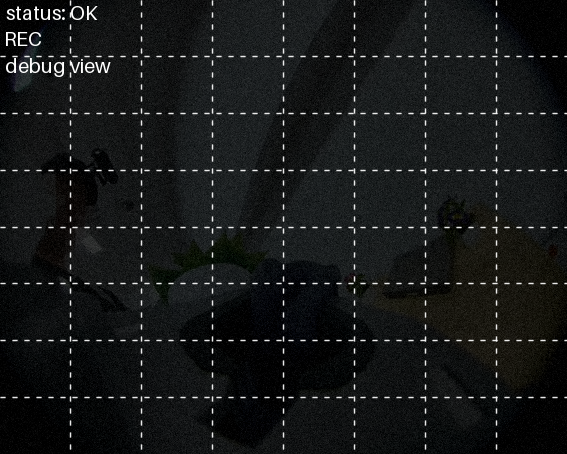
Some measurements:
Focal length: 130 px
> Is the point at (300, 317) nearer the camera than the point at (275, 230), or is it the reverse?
Looks like the point at (300, 317).
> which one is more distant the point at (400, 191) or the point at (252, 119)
The point at (252, 119) is the more distant one.
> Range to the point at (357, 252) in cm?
Estimated at 57.3 centimeters.
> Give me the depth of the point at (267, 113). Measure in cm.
Maybe 40.6 centimeters.
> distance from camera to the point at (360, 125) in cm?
Depth: 37.2 centimeters.
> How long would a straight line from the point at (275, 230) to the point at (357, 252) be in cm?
Best guess: 49.0 centimeters.
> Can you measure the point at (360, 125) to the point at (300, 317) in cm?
They're about 57.3 centimeters apart.
